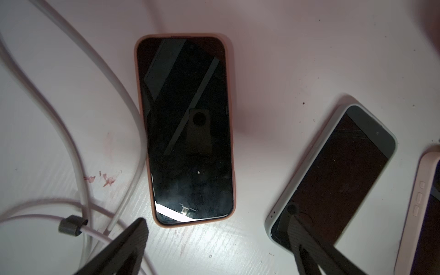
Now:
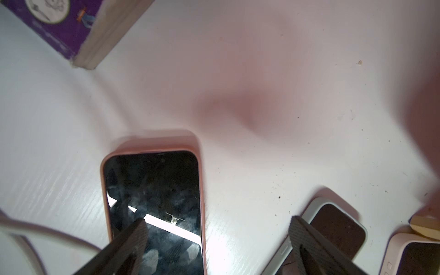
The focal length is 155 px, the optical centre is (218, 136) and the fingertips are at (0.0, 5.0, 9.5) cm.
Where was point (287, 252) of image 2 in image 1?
[313, 156]
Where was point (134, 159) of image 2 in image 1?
[165, 44]
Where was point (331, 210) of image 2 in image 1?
[357, 112]
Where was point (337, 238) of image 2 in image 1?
[364, 145]
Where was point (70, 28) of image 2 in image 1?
out of view
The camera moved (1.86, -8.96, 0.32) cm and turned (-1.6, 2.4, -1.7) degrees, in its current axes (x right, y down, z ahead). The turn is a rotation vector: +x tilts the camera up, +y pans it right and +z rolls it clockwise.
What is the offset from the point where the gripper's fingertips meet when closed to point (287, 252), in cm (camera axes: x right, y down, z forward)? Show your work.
Same point in image 1: (313, 156)
Lens distortion: small
Without the rotation = (313, 156) rotated by (1.6, -2.4, 1.7) degrees = (303, 154)
Shift in y = 154 - 252 = -98 px
Pixels from centre = 154 - 136 = 18 px
Depth = (focal length × move down - pixels from centre × move ahead) / shift = (155 × (-8.96) - 18 × 0.32) / (-98) = (-1388.8 - 5.76) / (-98) = -1394.56 / (-98) = 14.2 cm
Right of the camera ≈ 6.4 cm
Down from the camera ≈ 10.0 cm
From the fingertips = (right, down, depth) - fingertips = (6.4, 10.0, 14.2) - (0.0, 5.0, 9.5) = (6.4, 5.0, 4.7) cm
If I closed now, would that point be between the fingertips? no
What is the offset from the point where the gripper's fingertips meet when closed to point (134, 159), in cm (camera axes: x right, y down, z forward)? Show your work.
Same point in image 1: (165, 44)
Lens distortion: small
Without the rotation = (165, 44) rotated by (1.6, -2.4, 1.7) degrees = (160, 35)
Shift in y = 35 - 159 = -124 px
Pixels from centre = 35 - 136 = -101 px
Depth = (focal length × move down - pixels from centre × move ahead) / shift = (155 × (-8.96) - (-101) × 0.32) / (-124) = (-1388.8 - (-32.32)) / (-124) = -1356.48 / (-124) = 10.9 cm
Right of the camera = (x - centre x) × depth / focal length = (134 - 218) × 10.9 / 155 = -5.9 cm
Down from the camera = (y - centre y) × depth / focal length = (159 - 136) × 10.9 / 155 = 1.6 cm
From the fingertips = (right, down, depth) - fingertips = (-5.9, 1.6, 10.9) - (0.0, 5.0, 9.5) = (-5.9, -3.4, 1.4) cm
If I closed now, would that point be between the fingertips? no
